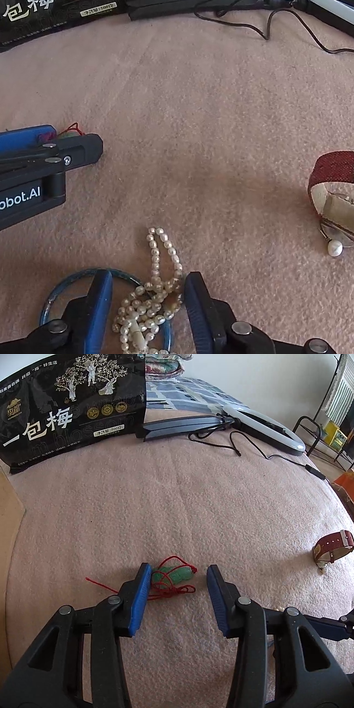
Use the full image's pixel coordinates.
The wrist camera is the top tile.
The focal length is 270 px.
- Depth reading at the surface at 154,292?
a. 17.4 centimetres
b. 11.6 centimetres
- b. 11.6 centimetres
- ok so the surface at 47,91 and the surface at 44,196, which one is further away from the camera in this shot
a. the surface at 47,91
b. the surface at 44,196
- a. the surface at 47,91
- Work out how far the surface at 47,91 is from the surface at 178,231.
a. 10.0 centimetres
b. 17.8 centimetres
- b. 17.8 centimetres
- I'm trying to tell which is farther from the camera, the surface at 106,5 or the surface at 178,231.
a. the surface at 178,231
b. the surface at 106,5
- b. the surface at 106,5
- Range to the surface at 247,270?
a. 7.1 centimetres
b. 21.2 centimetres
c. 36.5 centimetres
d. 12.3 centimetres
- d. 12.3 centimetres
